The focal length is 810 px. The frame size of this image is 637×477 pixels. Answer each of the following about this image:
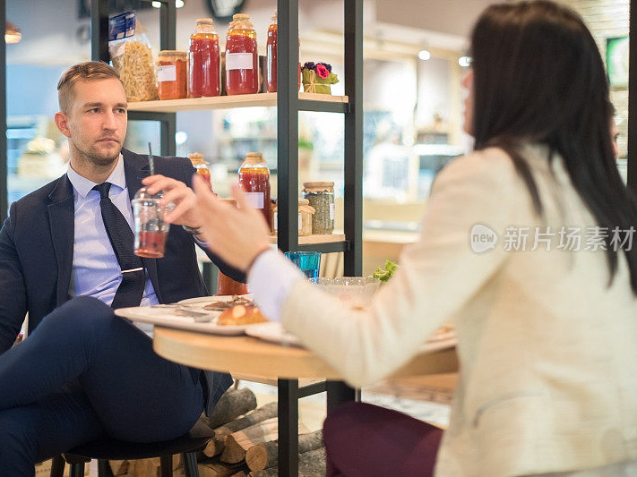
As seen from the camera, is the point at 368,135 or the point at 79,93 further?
the point at 368,135

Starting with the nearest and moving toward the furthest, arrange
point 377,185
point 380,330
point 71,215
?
point 380,330 < point 71,215 < point 377,185

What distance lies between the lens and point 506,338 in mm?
1187

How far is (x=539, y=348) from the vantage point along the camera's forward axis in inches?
45.9

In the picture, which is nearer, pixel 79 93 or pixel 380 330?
pixel 380 330

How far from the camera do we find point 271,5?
23.9 ft

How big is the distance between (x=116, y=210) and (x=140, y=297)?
0.95 ft

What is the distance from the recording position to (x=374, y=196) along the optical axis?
1014 centimetres

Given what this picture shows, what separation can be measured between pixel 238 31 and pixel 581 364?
2041 mm

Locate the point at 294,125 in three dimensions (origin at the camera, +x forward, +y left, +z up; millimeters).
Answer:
(2652, 79, 369)

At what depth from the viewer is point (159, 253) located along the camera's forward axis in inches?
68.9

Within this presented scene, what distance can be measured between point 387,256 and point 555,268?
264 inches

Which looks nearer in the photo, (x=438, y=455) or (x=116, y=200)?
(x=438, y=455)

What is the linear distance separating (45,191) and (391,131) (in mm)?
8110

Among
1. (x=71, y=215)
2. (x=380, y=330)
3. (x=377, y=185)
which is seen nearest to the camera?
(x=380, y=330)

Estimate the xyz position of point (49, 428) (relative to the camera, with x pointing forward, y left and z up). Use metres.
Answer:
(1.93, 0.64, -0.45)

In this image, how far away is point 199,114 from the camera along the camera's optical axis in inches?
406

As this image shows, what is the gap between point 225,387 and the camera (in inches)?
88.7

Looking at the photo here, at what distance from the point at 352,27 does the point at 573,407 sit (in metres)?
1.92

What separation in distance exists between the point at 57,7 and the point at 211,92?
6839 mm

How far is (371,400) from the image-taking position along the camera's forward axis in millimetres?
4851

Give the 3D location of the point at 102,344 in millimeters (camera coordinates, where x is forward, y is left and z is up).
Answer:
(1842, 491, -240)

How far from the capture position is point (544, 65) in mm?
1229
